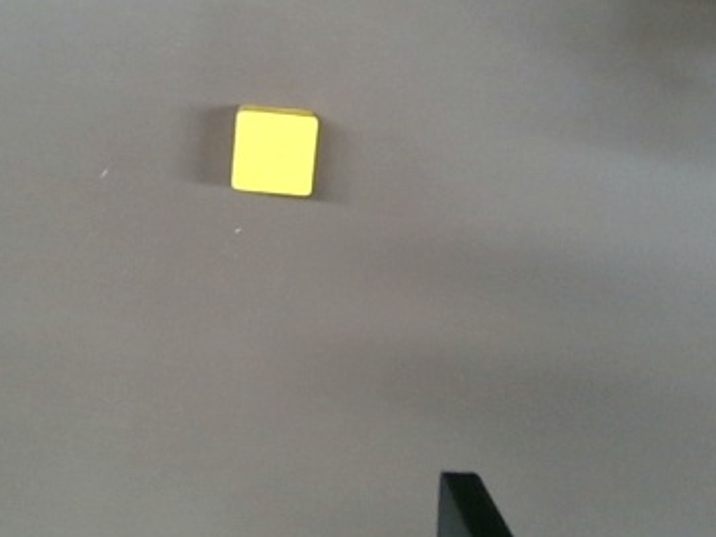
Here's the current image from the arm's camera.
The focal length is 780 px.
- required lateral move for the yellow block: right
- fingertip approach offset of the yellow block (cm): 33
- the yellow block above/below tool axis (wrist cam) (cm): up by 6
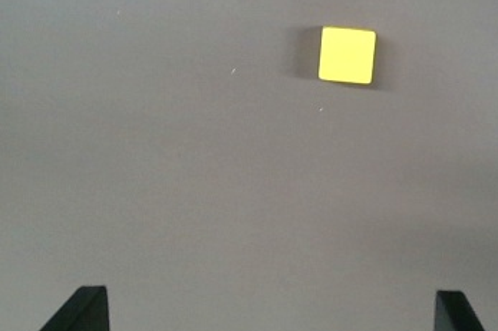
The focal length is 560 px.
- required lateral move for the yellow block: right
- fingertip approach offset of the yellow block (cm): 37
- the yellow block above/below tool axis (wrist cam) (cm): up by 7
